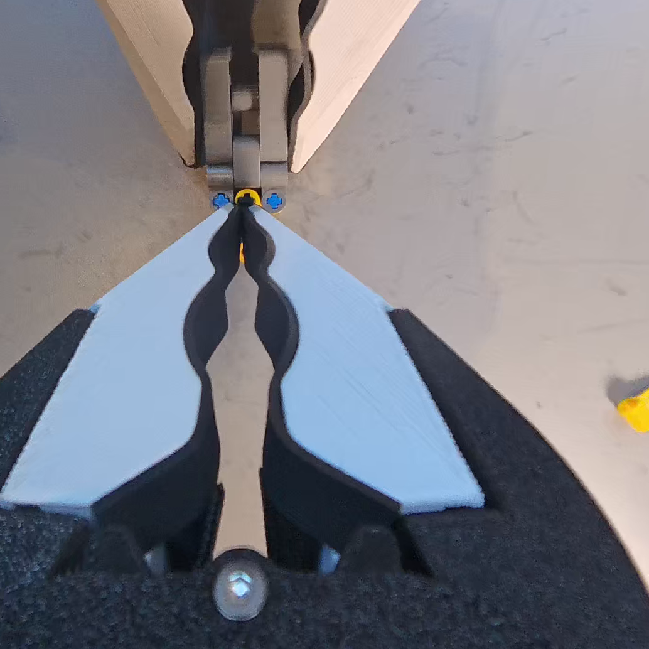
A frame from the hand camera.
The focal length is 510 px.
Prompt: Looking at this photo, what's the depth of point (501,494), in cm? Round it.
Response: About 7 centimetres.

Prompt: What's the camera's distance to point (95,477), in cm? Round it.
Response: 7 centimetres from the camera.

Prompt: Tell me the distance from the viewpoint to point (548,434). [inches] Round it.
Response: Estimated at 8 inches.

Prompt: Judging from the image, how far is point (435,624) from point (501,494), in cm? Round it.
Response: Around 2 centimetres.

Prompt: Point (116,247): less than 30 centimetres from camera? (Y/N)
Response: Y

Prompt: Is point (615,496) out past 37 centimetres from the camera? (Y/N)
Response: N

